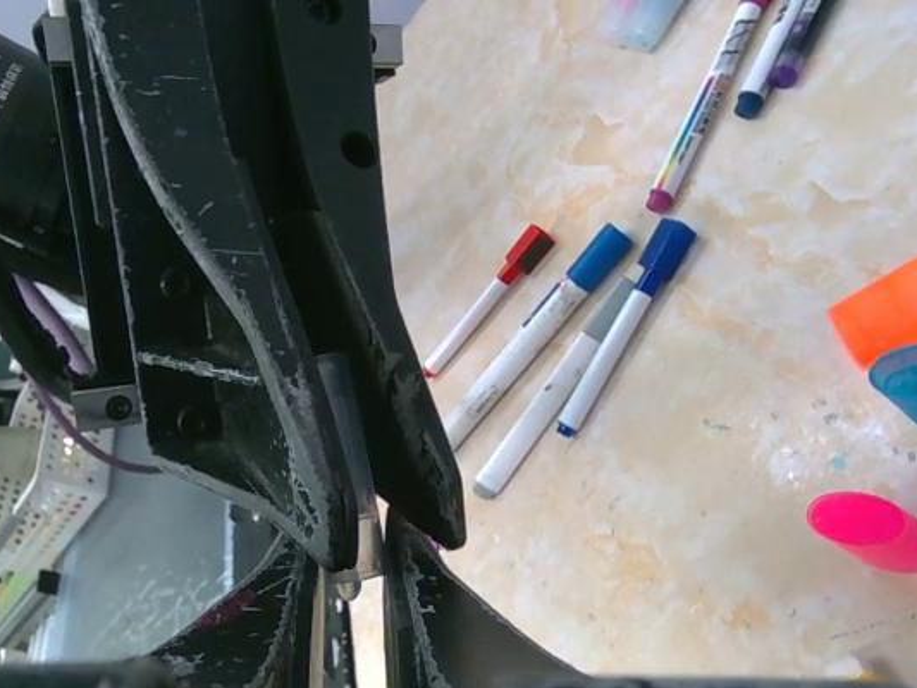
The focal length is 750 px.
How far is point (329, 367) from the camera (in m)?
0.131
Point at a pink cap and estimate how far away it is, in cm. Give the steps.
Pixel: (859, 520)
Opposite edges: (862, 558), (893, 505)
Size in the image = √((893 − 862)² + (558 − 505)²) = 61 px
Actual size ≈ 1.7 cm
Depth = focal length × actual size ÷ size in the image = 750 × 1.7 ÷ 61 = 20.9 cm
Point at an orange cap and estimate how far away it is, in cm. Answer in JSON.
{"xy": [898, 313], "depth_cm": 23.1}
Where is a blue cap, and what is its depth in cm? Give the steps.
Pixel: (609, 245)
Opposite edges: (578, 285), (621, 232)
Size in the image = √((621 − 578)² + (285 − 232)²) = 68 px
Actual size ≈ 3.1 cm
Depth = focal length × actual size ÷ size in the image = 750 × 3.1 ÷ 68 = 34.2 cm
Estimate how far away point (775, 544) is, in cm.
25.0
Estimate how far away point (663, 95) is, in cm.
36.8
